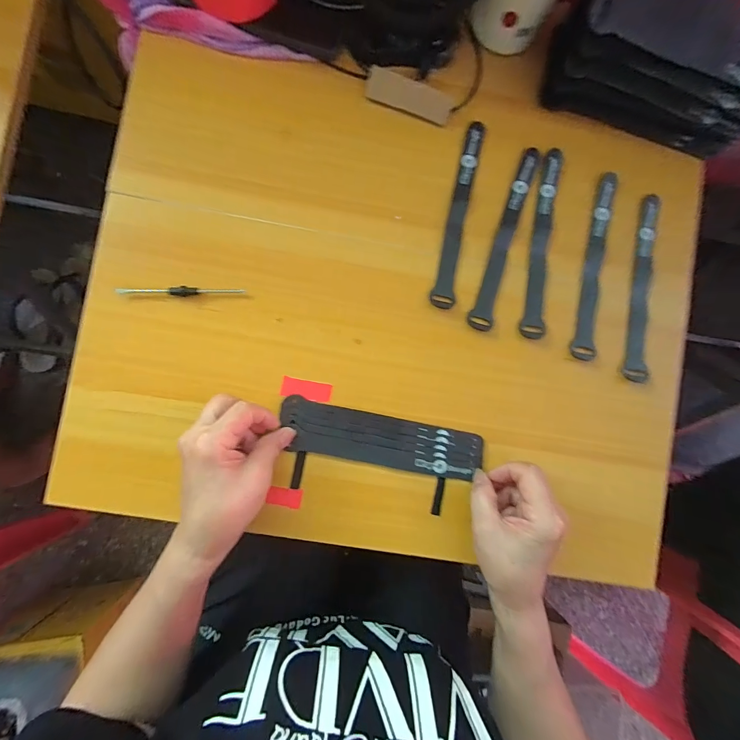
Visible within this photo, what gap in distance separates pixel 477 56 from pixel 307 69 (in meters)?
0.174

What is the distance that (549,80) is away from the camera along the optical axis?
0.352 metres

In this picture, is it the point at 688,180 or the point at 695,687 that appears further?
the point at 695,687

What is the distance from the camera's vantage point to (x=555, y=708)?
0.305m

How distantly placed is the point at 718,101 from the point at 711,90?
0.014m

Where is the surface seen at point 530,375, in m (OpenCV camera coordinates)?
(0.161, 0.005, 0.356)

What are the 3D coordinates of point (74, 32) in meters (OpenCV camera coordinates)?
(-0.392, -0.448, 0.470)

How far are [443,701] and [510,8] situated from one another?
592 mm

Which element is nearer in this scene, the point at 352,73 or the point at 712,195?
the point at 352,73

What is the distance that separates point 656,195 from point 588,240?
0.085 metres

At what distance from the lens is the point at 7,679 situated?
0.631m

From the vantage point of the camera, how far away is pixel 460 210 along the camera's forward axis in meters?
0.356

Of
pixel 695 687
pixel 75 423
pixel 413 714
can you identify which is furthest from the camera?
pixel 695 687

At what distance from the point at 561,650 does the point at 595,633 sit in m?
0.267

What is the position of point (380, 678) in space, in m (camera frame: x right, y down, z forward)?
(0.008, 0.237, 0.273)

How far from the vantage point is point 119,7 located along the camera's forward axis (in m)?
0.359

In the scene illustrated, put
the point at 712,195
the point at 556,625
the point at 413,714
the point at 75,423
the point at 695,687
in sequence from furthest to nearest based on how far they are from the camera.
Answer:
the point at 712,195 → the point at 556,625 → the point at 695,687 → the point at 75,423 → the point at 413,714

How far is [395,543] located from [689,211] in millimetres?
453

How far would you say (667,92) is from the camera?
13.22 inches

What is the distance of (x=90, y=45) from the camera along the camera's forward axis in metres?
0.490

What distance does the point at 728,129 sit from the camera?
1.123 ft

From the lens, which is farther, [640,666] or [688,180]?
[640,666]

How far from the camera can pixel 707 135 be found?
1.178 feet
